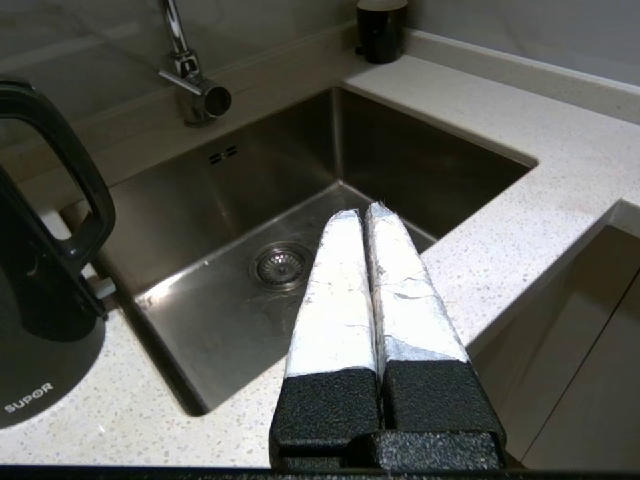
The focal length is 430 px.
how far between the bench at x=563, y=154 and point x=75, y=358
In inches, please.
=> approx. 23.1 in
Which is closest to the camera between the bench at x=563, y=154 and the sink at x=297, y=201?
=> the bench
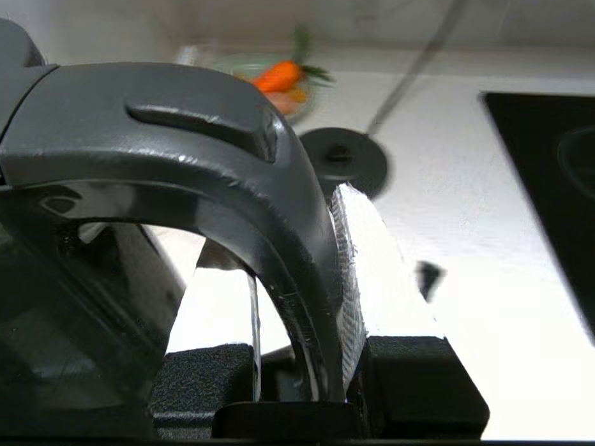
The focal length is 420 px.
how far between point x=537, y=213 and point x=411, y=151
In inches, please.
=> approx. 6.8 in
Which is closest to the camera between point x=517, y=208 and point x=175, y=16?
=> point x=517, y=208
